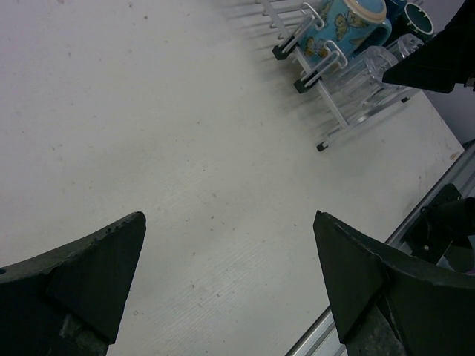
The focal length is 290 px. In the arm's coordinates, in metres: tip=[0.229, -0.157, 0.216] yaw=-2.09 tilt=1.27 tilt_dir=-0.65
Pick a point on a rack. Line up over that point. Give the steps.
Rack: at (335, 58)
Spot straight below the gripper: (161, 268)
Error right in the image: about 0.184 m
Error up in the image: about 0.268 m
Image right, in the arm's axes = (cos(yaw), sin(yaw)) = (cos(-2.09), sin(-2.09)) = (-0.496, -0.868)
Image up, in the arm's axes = (-sin(yaw), cos(yaw)) = (0.868, -0.496)
Move = error right * image right + error up * image up = 0.184 * (-0.496, -0.868) + 0.268 * (0.868, -0.496) = (0.141, -0.293) m
New position = tip + move = (0.229, -0.157) + (0.141, -0.293) = (0.370, -0.450) m
Distance to move = sqrt(0.141^2 + (-0.293)^2) = 0.325 m
Lined up to begin with (within 0.02 m)? 0.325 >= 0.02, so no
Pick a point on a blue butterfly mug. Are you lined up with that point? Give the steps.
Blue butterfly mug: at (357, 24)
Spot straight below the gripper: (161, 268)
Error right in the image: about 0.195 m
Error up in the image: about 0.299 m
Image right, in the arm's axes = (cos(yaw), sin(yaw)) = (cos(-2.09), sin(-2.09)) = (-0.496, -0.868)
Image up, in the arm's axes = (-sin(yaw), cos(yaw)) = (0.868, -0.496)
Move = error right * image right + error up * image up = 0.195 * (-0.496, -0.868) + 0.299 * (0.868, -0.496) = (0.163, -0.318) m
New position = tip + move = (0.229, -0.157) + (0.163, -0.318) = (0.392, -0.475) m
Distance to move = sqrt(0.163^2 + (-0.318)^2) = 0.357 m
Lined up (within 0.02 m)? 0.357 >= 0.02, so no
